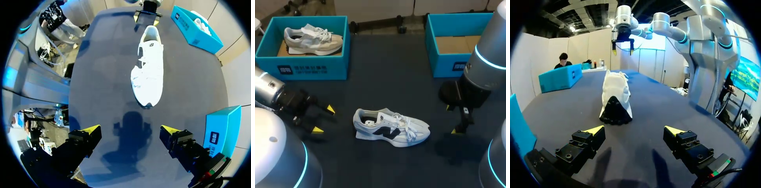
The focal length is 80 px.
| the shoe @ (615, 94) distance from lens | 17.6 centimeters. |
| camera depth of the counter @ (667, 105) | 30.8 centimeters. |
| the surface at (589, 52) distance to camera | 198.8 centimeters. |
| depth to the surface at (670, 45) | 213.2 centimeters. |
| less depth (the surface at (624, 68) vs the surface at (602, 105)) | The surface at (602, 105). |
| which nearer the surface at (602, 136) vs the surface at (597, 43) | The surface at (602, 136). |
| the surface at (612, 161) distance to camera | 11.1 centimeters. |
